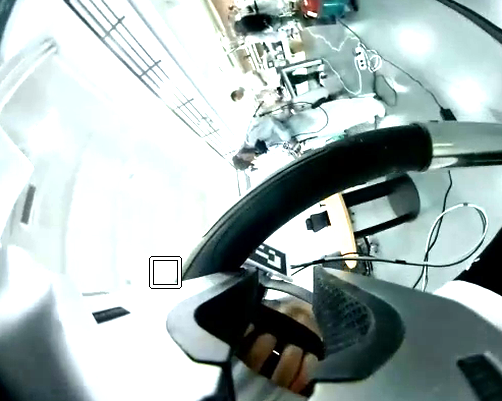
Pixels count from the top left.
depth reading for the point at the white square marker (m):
4.53
